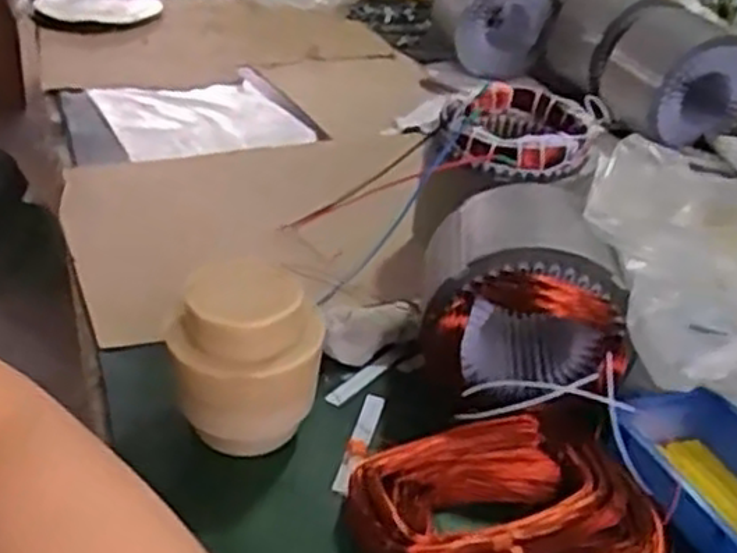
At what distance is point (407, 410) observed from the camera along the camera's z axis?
2.530 ft

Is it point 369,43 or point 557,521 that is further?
point 369,43

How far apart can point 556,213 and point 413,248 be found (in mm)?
280

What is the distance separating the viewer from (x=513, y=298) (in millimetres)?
673

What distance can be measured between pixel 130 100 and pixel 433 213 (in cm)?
55.7

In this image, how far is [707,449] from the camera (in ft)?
2.436

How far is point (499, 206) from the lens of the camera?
75.0cm

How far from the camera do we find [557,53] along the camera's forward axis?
1.474 metres

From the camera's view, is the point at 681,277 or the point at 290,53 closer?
the point at 681,277

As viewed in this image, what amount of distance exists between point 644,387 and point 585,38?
2.607 feet

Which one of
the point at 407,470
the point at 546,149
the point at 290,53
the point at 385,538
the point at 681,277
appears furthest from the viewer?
the point at 290,53

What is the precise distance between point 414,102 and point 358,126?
0.108m

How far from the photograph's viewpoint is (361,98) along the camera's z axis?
1429 millimetres

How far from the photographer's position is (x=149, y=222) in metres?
1.059

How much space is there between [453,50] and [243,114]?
48.8cm

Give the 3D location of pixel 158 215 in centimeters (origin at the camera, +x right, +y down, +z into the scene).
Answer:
(-25.1, -7.3, 106.2)

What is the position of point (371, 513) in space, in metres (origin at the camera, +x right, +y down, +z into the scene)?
(0.001, 0.158, 0.605)

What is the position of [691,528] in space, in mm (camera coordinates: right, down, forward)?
(211, 168, 632)

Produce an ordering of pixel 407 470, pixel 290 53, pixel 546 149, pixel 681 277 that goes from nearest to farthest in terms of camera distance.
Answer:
pixel 407 470, pixel 681 277, pixel 546 149, pixel 290 53

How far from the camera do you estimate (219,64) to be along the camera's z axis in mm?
1498

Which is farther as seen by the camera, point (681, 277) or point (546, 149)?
point (546, 149)

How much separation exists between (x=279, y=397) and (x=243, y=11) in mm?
1203

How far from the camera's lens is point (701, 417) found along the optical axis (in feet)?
2.411
